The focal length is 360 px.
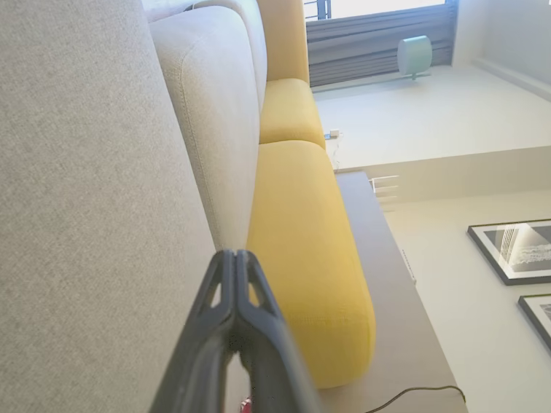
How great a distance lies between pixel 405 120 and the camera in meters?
2.622

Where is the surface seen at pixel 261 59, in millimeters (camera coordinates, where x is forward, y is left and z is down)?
(2089, 86, -839)

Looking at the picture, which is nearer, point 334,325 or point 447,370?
point 334,325

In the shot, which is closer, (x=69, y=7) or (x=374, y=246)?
(x=69, y=7)

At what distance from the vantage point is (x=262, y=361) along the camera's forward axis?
69 millimetres

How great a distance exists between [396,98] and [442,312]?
205.6 centimetres

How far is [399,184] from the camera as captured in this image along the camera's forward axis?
7.095ft

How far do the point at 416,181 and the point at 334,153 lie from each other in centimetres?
50.4

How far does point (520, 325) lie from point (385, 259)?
22.71 inches

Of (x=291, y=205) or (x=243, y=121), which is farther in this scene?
(x=291, y=205)

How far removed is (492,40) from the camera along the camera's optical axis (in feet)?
11.591

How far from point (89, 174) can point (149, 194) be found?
3.25 inches

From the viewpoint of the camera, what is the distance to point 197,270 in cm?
39.5

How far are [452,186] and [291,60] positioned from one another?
146.6 cm

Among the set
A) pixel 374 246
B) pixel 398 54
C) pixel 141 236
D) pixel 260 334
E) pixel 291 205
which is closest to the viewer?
pixel 260 334

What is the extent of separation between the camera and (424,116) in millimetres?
2649

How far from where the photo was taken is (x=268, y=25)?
2.687m

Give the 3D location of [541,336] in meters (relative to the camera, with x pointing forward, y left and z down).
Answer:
(1.383, -0.985, 0.484)

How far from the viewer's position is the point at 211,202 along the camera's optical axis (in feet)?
2.294

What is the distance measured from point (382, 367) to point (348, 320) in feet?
0.911

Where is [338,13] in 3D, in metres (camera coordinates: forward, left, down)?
(3.678, -0.606, -1.890)

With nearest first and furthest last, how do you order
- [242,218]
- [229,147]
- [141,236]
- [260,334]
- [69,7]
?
[260,334]
[69,7]
[141,236]
[229,147]
[242,218]

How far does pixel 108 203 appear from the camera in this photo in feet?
0.748
